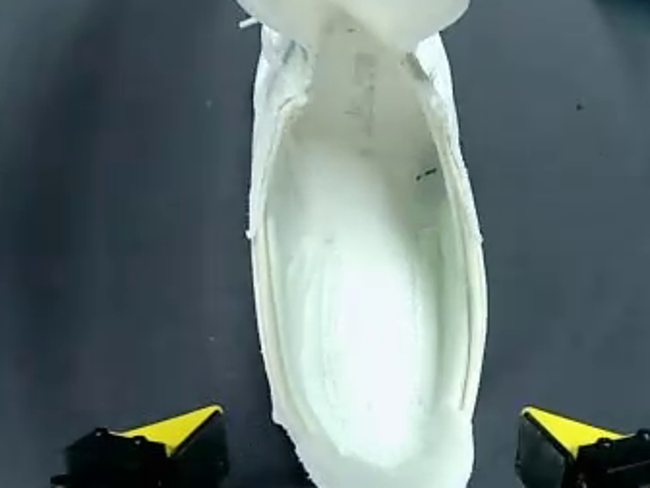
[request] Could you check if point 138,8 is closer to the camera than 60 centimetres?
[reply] yes
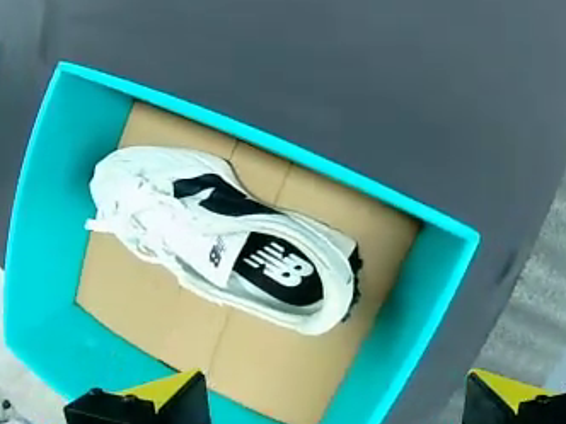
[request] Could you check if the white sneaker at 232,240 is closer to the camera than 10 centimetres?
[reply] no
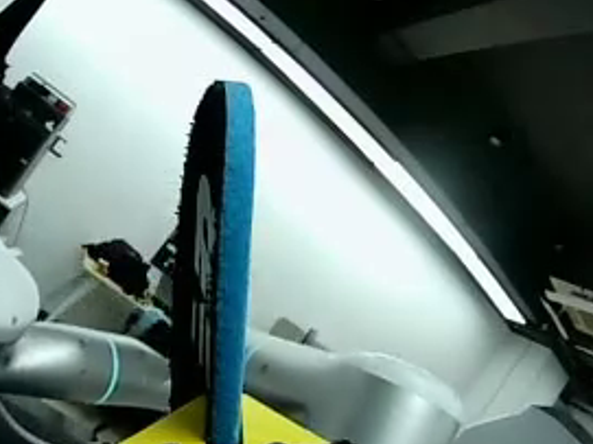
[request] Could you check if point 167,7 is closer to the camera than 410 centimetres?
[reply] yes
